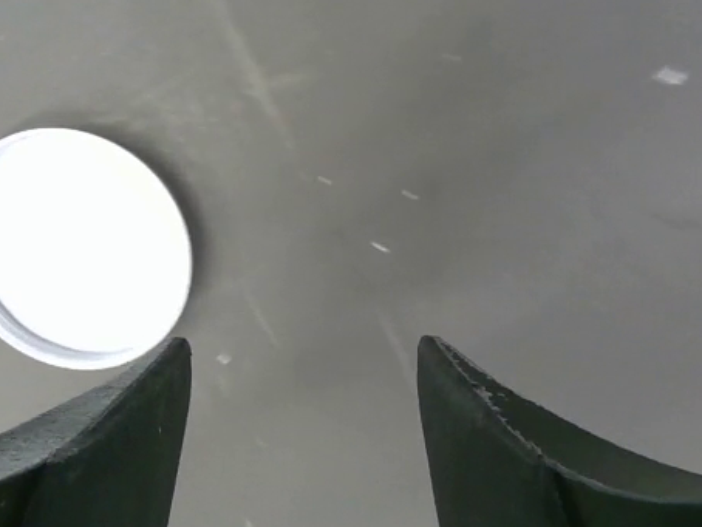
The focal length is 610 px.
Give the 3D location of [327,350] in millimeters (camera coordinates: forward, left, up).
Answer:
(223, 9, -32)

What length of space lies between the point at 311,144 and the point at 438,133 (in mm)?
42

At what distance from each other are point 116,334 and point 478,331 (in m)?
0.133

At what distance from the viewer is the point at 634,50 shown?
194 mm

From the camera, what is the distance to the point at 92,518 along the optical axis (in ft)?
0.258

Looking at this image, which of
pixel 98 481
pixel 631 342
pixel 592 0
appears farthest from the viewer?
pixel 631 342

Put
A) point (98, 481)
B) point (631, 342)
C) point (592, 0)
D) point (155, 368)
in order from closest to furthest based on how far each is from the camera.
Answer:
1. point (98, 481)
2. point (155, 368)
3. point (592, 0)
4. point (631, 342)

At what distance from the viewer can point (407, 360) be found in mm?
224

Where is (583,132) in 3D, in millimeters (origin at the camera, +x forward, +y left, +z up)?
(201, -75, 43)

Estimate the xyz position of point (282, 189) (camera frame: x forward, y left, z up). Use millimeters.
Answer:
(207, 24, 25)

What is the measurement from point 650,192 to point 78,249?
198 millimetres

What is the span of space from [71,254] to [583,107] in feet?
0.597

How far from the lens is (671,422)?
0.754ft

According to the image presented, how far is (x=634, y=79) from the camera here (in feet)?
0.643

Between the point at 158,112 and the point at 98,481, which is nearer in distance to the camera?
the point at 98,481

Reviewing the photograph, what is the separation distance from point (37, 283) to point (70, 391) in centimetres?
4.5

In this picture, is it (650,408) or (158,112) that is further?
(650,408)

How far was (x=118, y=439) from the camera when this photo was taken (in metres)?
0.089

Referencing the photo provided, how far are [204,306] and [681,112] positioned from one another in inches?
6.81

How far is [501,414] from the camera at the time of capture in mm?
97

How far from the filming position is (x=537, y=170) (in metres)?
0.204

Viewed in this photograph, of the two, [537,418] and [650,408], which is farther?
[650,408]

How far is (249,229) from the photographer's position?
8.31 inches
